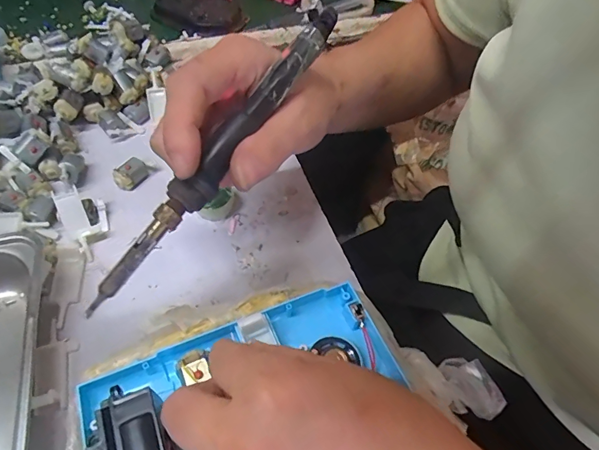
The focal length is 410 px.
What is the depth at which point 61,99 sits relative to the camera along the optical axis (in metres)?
0.345

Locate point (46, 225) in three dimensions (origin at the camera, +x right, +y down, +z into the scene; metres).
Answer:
(-0.195, 0.000, 0.295)

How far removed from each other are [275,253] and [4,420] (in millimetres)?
201

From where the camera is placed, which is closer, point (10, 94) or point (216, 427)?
point (216, 427)

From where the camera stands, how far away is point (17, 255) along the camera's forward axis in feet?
0.823

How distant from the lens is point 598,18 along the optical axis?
18.8cm

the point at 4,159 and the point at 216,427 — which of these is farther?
the point at 4,159

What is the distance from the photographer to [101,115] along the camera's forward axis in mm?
362

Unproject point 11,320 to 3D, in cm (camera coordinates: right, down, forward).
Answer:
(-19.8, 6.6, 26.0)

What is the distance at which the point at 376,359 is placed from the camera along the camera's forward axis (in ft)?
0.762

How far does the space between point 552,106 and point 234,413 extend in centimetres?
19.4

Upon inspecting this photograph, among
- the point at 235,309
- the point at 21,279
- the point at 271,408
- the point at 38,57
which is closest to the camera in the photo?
the point at 271,408

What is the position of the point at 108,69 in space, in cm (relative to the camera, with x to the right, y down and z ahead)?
(-18.6, -15.0, 37.7)

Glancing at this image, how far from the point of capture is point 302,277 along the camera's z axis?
305 mm

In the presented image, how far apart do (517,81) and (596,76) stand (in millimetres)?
31

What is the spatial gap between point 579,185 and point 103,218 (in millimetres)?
308

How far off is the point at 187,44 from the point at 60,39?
0.464 ft

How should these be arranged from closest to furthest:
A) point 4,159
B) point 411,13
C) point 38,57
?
point 4,159 → point 411,13 → point 38,57

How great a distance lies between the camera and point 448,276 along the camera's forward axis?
1.151 feet

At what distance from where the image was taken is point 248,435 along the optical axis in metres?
0.137

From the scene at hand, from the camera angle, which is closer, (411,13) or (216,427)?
(216,427)

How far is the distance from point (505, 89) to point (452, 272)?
17.3cm

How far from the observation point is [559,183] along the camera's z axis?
203mm
